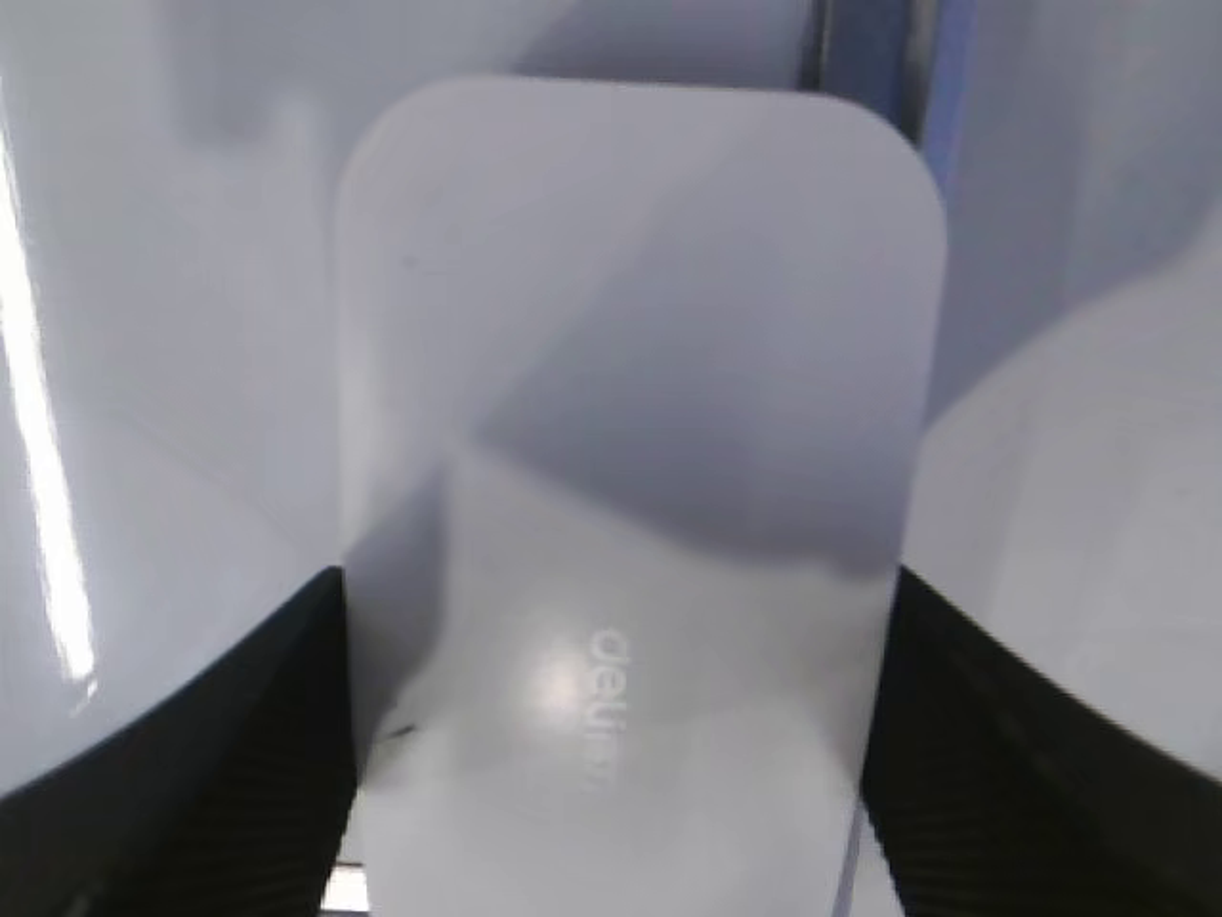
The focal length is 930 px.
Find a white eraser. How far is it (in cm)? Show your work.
Position in the image: (631, 438)
Opposite edges: (346, 497), (907, 497)
Span in pixels = 907 - 346 = 561 px
True span ≈ 6.1 cm
Depth = focal length × true span / span in pixels = 930 × 6.1 / 561 = 10.1 cm
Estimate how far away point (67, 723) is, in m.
0.165
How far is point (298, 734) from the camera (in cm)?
9.3
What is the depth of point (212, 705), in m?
0.084
